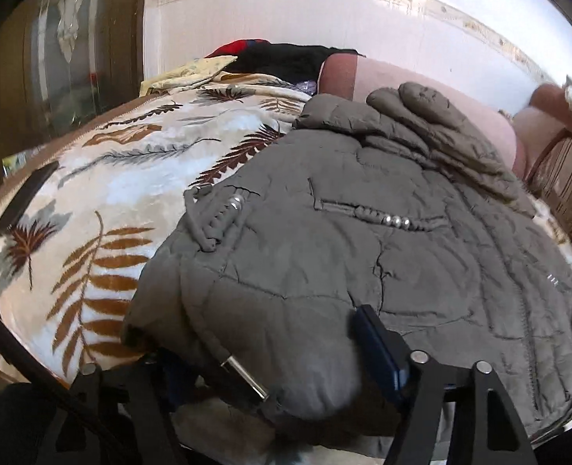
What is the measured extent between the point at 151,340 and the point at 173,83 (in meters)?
0.76

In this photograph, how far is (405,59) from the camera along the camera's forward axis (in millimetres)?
676

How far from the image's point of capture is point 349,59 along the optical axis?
23.19 inches

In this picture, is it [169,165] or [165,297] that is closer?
[165,297]

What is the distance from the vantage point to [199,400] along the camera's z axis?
0.10 meters

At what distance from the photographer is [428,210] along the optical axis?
0.656 ft

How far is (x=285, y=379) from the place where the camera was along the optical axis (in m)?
0.07

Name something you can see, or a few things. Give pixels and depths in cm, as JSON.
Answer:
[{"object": "leaf-print blanket", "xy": [104, 226], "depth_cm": 16.9}]

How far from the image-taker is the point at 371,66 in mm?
569

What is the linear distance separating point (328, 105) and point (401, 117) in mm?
114

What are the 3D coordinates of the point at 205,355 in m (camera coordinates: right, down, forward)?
(-0.031, 0.046, 0.079)

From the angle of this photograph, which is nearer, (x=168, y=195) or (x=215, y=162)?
(x=168, y=195)

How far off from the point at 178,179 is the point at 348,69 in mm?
624

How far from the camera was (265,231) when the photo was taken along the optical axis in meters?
0.15

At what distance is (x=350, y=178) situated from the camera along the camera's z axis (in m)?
0.22

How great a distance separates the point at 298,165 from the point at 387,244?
0.11m

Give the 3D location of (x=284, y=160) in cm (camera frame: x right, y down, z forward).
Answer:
(-0.1, -6.8, 22.1)

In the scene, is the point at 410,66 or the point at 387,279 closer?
the point at 387,279
